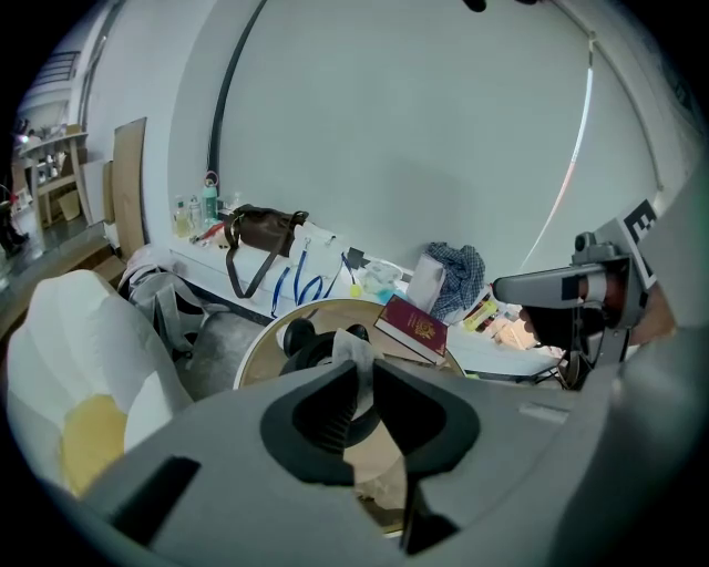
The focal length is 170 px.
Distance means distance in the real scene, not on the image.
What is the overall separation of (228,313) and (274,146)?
89.1cm

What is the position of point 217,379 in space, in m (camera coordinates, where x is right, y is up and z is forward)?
(-0.643, -0.448, 0.563)

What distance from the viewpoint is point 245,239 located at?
2.325ft

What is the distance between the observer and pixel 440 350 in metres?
0.44

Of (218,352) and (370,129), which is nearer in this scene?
(370,129)

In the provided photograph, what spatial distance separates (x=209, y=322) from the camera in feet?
2.33

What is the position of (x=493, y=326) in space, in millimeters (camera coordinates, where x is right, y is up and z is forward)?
(712, -238, 729)

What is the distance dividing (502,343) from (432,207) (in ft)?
2.59

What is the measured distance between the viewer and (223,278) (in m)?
0.67

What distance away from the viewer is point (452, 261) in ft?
2.06

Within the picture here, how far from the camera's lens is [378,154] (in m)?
0.55

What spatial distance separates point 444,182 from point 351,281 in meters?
0.56

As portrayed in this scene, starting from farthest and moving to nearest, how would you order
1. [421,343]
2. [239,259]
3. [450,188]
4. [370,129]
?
[239,259] → [450,188] → [370,129] → [421,343]

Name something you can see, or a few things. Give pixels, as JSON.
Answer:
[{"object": "white tea bag", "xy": [352, 350]}, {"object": "black headphones", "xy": [301, 346]}]

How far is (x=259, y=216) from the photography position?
0.68 metres

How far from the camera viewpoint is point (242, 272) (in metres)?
0.64

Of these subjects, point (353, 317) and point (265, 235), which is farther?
point (265, 235)

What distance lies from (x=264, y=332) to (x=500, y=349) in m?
1.10
